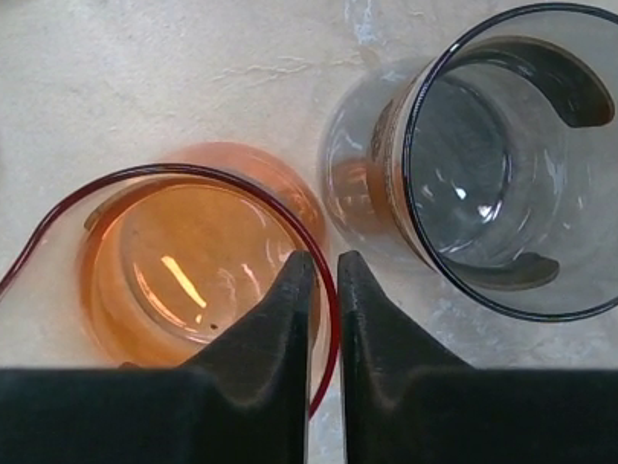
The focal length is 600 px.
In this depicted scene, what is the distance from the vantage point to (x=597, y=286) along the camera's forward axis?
14.3 cm

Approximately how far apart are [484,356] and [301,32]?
16.4 centimetres

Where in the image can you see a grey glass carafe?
[550,168]

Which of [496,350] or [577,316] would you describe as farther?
[496,350]

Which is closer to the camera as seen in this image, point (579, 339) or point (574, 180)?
point (574, 180)

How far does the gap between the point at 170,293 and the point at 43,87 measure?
10.1cm

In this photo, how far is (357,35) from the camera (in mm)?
253

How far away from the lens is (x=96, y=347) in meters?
0.250

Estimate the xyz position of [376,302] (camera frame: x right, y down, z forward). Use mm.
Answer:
(12, 13, 108)

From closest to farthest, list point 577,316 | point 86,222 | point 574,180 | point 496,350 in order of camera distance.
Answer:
point 577,316
point 574,180
point 86,222
point 496,350

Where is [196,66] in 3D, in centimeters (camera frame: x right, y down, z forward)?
(-4.7, -7.0, 25.0)

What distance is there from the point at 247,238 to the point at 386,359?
0.495 ft

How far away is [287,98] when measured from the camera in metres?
0.254

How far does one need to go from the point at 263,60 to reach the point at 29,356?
158 mm

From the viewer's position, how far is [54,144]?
25.0 cm

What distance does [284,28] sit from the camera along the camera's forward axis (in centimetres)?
25.0

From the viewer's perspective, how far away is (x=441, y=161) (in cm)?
25.7

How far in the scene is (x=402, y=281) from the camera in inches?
10.42

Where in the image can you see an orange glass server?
(191, 275)
